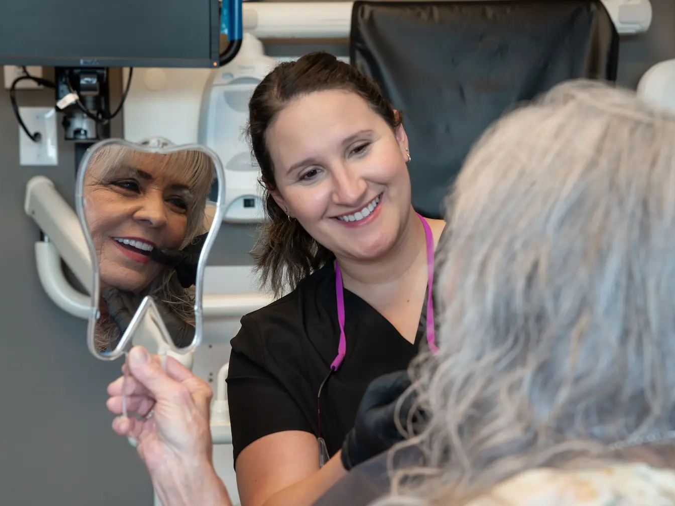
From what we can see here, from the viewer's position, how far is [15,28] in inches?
64.9

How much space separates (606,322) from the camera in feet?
1.91

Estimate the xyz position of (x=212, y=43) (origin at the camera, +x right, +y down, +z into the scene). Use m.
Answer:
(-0.27, -0.45, 1.70)

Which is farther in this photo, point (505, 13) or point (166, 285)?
point (505, 13)

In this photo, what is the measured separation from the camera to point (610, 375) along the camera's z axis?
0.59 m

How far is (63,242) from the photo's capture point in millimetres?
1779

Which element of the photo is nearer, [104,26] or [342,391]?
[342,391]

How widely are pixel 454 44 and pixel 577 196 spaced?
1261mm

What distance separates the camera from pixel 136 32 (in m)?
1.69

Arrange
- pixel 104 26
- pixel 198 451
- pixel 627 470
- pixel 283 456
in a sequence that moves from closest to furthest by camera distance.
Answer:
pixel 627 470
pixel 198 451
pixel 283 456
pixel 104 26

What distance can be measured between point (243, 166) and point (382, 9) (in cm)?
49

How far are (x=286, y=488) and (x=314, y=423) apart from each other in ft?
0.50

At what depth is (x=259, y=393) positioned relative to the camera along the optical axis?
1.15 metres

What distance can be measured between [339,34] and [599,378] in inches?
55.3

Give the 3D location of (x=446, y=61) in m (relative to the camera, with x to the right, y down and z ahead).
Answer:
(0.24, -0.43, 1.78)

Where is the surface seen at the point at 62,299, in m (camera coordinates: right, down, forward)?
(-0.65, 0.11, 1.87)

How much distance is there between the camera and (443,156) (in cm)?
180

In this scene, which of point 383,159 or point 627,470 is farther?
point 383,159

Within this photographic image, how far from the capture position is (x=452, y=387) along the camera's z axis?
0.63m

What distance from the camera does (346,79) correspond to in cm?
121

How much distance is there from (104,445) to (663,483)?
1719 mm

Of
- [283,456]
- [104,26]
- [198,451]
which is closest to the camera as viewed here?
[198,451]

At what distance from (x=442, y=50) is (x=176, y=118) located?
2.18ft
